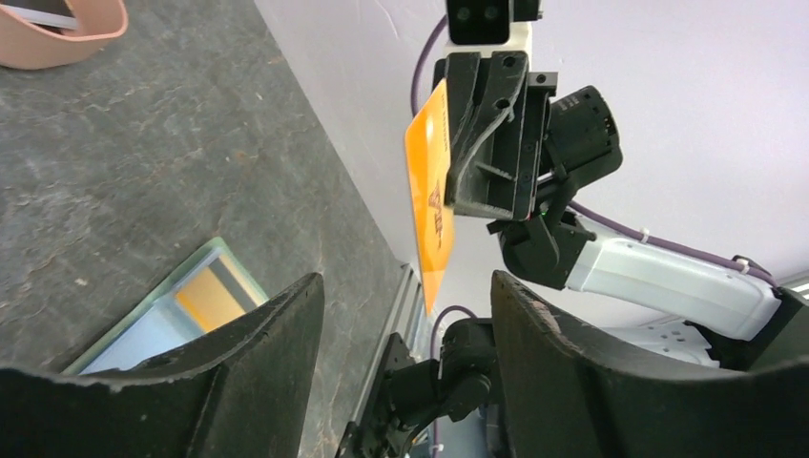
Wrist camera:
Side offset from my fingertips to the orange VIP card? In millimeters, please. Just the number. Count right as positive.
Answer: +9
Would moving the gripper 80 mm in its pointing direction leave it still before the orange VIP card? Write 1 for yes and 0 for no.
Answer: 0
